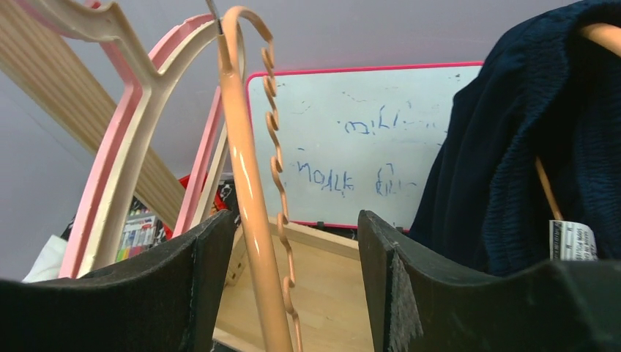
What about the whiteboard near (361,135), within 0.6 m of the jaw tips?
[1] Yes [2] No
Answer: [1]
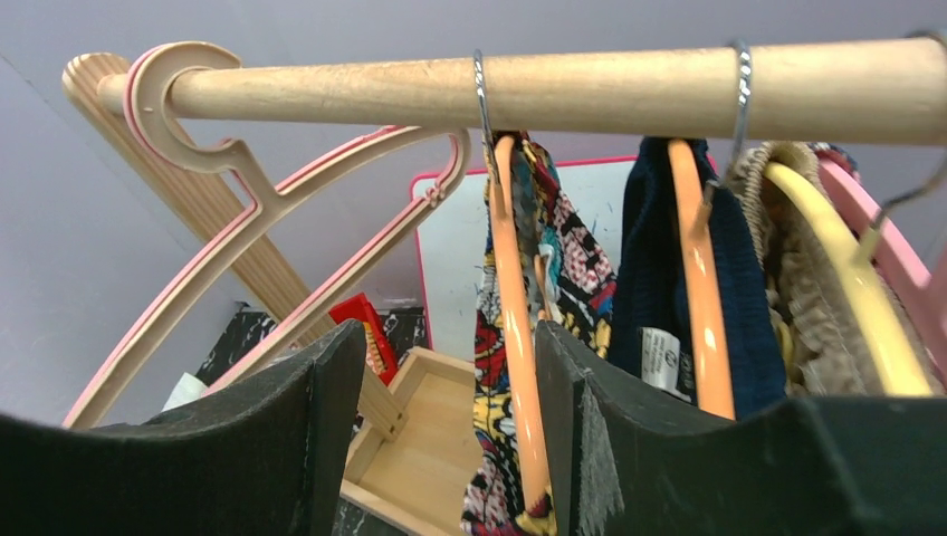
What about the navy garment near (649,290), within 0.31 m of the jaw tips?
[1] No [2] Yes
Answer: [2]
